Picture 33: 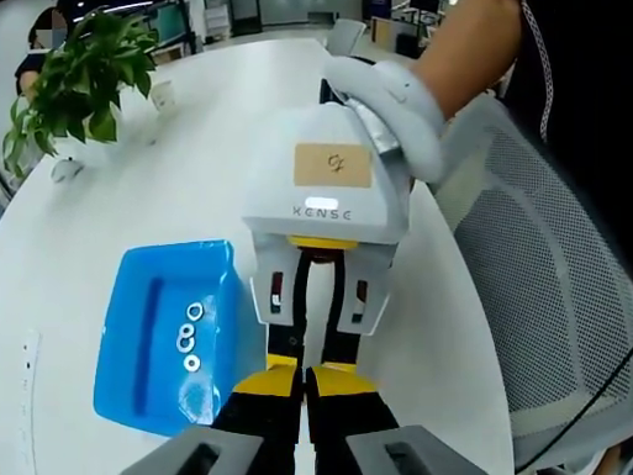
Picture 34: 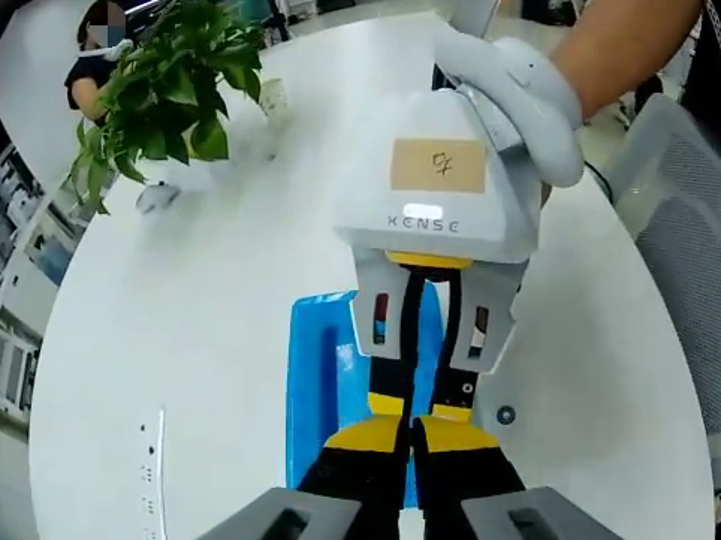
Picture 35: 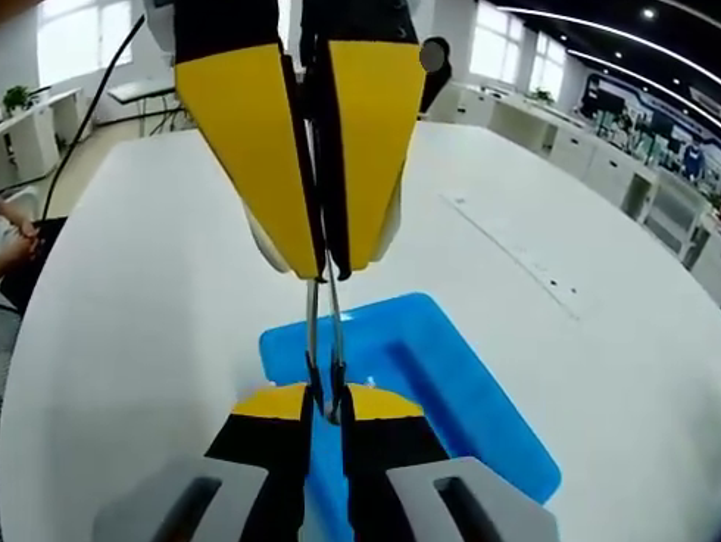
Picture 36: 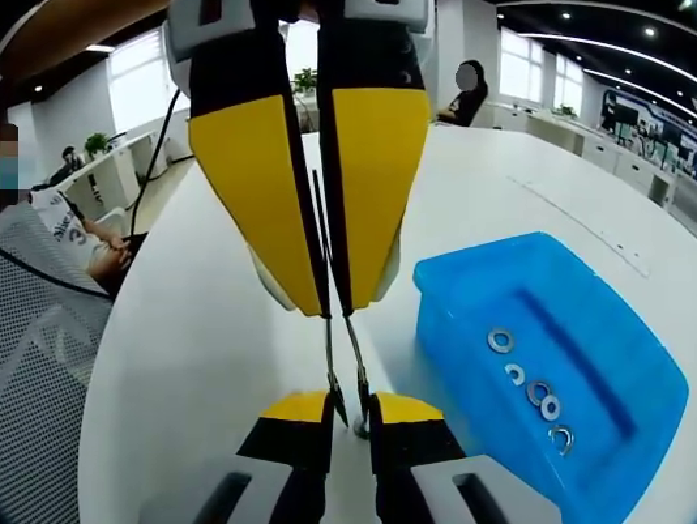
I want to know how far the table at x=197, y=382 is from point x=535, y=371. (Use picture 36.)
0.213 m

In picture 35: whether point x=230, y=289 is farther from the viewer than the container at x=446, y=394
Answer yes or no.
yes

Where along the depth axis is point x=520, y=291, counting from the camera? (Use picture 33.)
Approximately 0.232 m.

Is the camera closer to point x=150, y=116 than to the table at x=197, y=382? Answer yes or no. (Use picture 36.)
no

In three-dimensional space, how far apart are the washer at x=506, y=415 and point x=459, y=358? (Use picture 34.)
The distance is about 0.119 m.

